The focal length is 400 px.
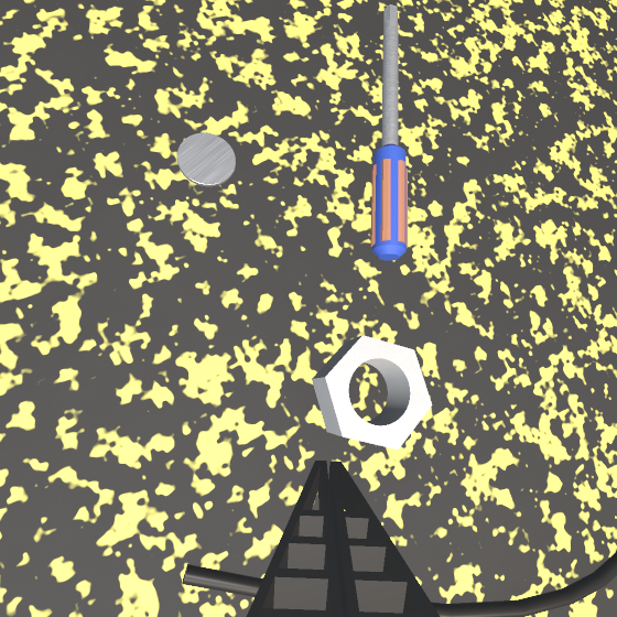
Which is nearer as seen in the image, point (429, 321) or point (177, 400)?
point (177, 400)

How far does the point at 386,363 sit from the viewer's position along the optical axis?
6.35 inches

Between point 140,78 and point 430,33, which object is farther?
point 430,33

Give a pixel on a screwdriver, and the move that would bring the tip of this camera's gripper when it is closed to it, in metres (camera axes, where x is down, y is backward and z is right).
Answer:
[389, 159], offset (-0.111, -0.074, 0.031)

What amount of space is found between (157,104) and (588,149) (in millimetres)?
237

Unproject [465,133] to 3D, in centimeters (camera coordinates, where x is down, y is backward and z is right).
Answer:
(-9.3, -21.5, 8.4)

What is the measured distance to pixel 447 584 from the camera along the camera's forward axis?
16.4 cm

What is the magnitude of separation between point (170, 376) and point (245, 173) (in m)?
0.093

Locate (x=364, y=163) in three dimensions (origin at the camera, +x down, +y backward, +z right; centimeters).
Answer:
(-7.0, -19.6, 2.7)

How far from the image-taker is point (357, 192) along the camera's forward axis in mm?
191

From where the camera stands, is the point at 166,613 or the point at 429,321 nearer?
the point at 166,613

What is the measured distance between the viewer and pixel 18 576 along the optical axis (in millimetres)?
131

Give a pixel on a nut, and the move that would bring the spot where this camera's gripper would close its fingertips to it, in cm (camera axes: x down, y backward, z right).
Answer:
(399,386), offset (-1.2, -5.7, 3.2)

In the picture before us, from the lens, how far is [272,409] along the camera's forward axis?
0.162 metres

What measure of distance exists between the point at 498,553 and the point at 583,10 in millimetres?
323

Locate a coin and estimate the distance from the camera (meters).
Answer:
[206,159], 0.174 meters

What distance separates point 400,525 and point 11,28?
0.855ft

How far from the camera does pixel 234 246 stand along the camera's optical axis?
6.75 inches

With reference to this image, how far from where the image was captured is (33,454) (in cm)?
13.9

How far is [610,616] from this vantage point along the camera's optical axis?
17.9 centimetres
